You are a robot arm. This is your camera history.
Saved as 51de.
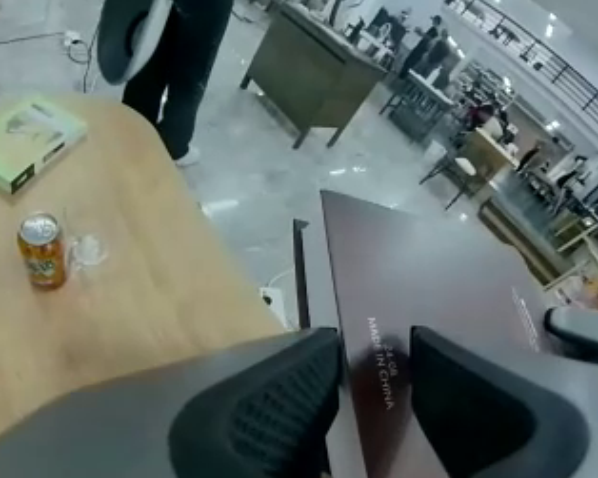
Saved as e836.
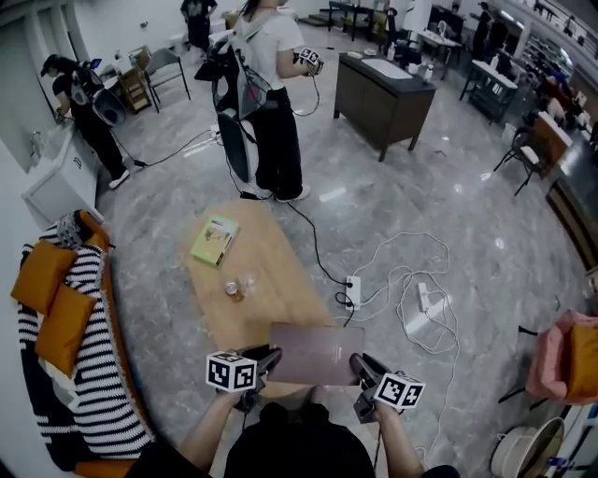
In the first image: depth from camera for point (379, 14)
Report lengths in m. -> ~3.76 m.
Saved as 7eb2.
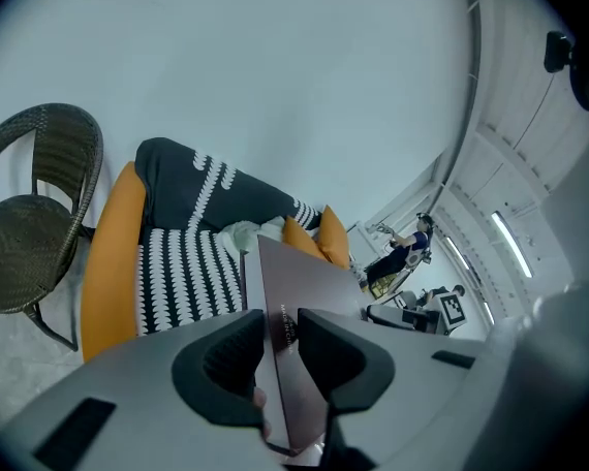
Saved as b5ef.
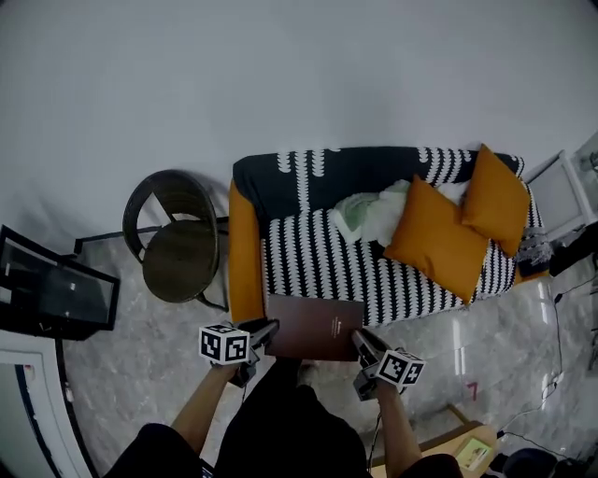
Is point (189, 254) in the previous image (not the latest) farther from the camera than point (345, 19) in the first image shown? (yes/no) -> No.
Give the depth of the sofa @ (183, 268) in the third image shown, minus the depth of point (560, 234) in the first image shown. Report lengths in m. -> -3.04 m.
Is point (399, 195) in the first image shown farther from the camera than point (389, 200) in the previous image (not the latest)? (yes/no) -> Yes.
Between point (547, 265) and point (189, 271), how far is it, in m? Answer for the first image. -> ~3.91 m.
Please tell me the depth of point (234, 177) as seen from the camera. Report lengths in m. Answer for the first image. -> ~1.52 m.
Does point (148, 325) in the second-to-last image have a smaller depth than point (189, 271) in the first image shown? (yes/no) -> Yes.
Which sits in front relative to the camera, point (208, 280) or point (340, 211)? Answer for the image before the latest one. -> Point (208, 280).
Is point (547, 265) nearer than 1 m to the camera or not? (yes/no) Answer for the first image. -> No.
